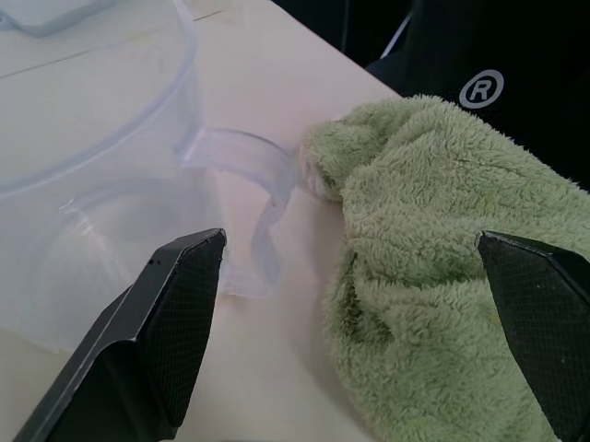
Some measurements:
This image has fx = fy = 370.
Query: Camera-to-green towel at pixel 442,277 range? No need to be exact.
Result: 0.12 meters
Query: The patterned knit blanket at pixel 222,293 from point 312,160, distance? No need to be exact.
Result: Not in this picture
